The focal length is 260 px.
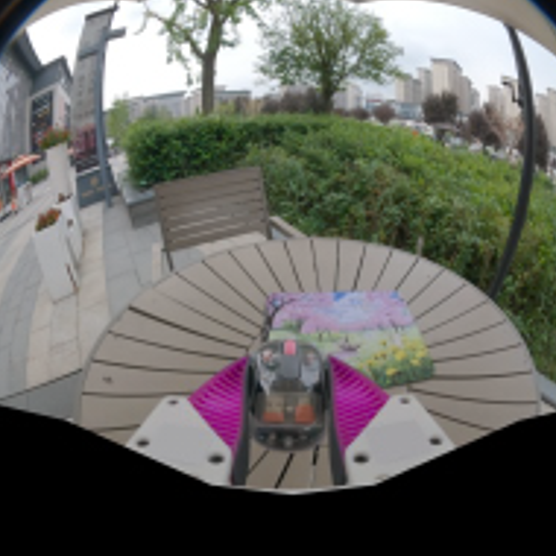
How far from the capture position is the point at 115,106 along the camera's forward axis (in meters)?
3.380

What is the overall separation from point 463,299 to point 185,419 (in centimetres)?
57.4

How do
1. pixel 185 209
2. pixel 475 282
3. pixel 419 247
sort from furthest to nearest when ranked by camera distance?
1. pixel 419 247
2. pixel 475 282
3. pixel 185 209

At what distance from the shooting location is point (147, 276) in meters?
2.025

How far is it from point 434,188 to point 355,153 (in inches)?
46.61

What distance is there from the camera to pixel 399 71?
3.943 metres

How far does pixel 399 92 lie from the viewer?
4.506 meters

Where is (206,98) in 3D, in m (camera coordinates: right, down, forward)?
(-1.438, -3.394, 3.859)

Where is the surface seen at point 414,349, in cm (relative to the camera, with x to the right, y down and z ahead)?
(22.1, 12.1, 36.7)

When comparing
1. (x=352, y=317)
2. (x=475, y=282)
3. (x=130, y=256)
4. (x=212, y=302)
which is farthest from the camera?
(x=130, y=256)

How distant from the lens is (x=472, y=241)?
1.198m

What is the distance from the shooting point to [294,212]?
2579 millimetres

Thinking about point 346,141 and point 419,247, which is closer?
point 419,247

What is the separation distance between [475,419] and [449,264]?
1495mm

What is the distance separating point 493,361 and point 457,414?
0.463 ft

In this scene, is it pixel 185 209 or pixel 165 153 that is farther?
pixel 165 153

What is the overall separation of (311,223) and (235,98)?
3916 mm

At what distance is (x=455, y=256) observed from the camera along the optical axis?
136.8 cm

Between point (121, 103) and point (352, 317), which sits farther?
point (121, 103)

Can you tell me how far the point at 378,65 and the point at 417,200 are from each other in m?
4.986

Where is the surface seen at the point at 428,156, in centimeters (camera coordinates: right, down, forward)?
(171.7, -137.7, 231.8)

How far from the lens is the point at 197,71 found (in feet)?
12.203

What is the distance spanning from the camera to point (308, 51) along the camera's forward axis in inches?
150.19
